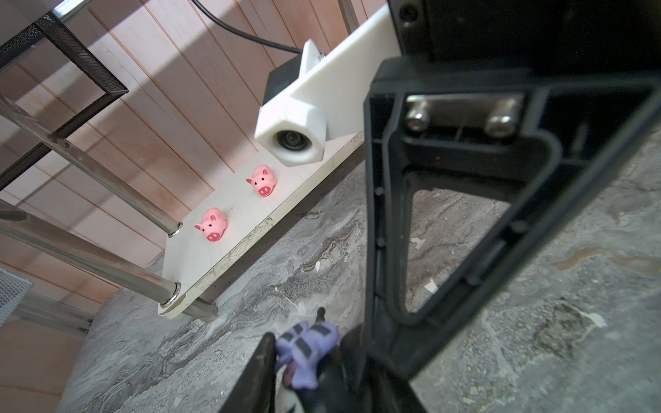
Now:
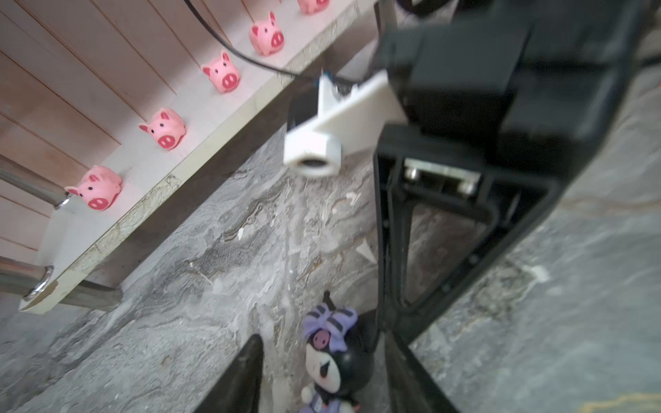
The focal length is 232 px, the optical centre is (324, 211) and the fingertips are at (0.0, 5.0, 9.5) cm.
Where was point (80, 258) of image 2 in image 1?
[201, 279]
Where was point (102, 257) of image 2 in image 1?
[215, 279]
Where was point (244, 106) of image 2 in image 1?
[324, 165]
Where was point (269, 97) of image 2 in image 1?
[343, 157]
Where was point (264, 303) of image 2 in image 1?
[345, 326]
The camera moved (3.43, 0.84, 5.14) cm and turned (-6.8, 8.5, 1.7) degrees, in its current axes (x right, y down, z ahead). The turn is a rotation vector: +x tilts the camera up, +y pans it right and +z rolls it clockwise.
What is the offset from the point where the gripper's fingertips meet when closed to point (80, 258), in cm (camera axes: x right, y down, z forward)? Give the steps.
In image 1: (201, 279)
Lens distortion: small
With the camera's turn undone = (201, 279) rotated by (6.8, -8.5, -1.7) degrees = (159, 259)
Disparity in x = 159 − 80 = 79 px
Pixels from centre = 159 − 324 = -165 px
Depth = (focal length × move right − pixels from centre × move ahead) / disparity = (232 × 3.43 − (-165) × 5.14) / 79 = (795.76 − (-848.1)) / 79 = 1643.86 / 79 = 20.8 cm
Right of the camera ≈ -22.1 cm
Down from the camera ≈ 4.0 cm
From the fingertips = (right, down, depth) − fingertips = (-22.1, 4.0, 20.8) − (0.0, 5.0, 9.5) = (-22.1, -1.0, 11.3) cm
Between the fingers? no
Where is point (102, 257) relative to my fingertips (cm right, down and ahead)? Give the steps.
In image 1: (215, 279)
Lens distortion: small
With the camera's turn undone = (215, 279) rotated by (6.8, -8.5, -1.7) degrees = (175, 258)
Disparity in x = 175 − 102 = 73 px
Pixels from centre = 175 − 324 = -149 px
Depth = (focal length × move right − pixels from centre × move ahead) / disparity = (232 × 3.43 − (-149) × 5.14) / 73 = (795.76 − (-765.86)) / 73 = 1561.62 / 73 = 21.4 cm
Right of the camera ≈ -20.6 cm
Down from the camera ≈ 4.0 cm
From the fingertips = (right, down, depth) − fingertips = (-20.6, 4.0, 21.4) − (0.0, 5.0, 9.5) = (-20.6, -1.0, 11.9) cm
Between the fingers? no
